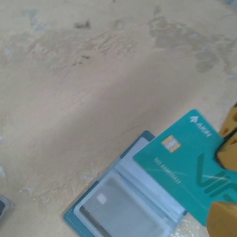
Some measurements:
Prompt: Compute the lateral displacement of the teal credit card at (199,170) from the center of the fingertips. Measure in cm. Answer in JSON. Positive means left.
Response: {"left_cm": -7.3}

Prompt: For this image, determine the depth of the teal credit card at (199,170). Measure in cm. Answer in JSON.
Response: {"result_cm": 15.6}

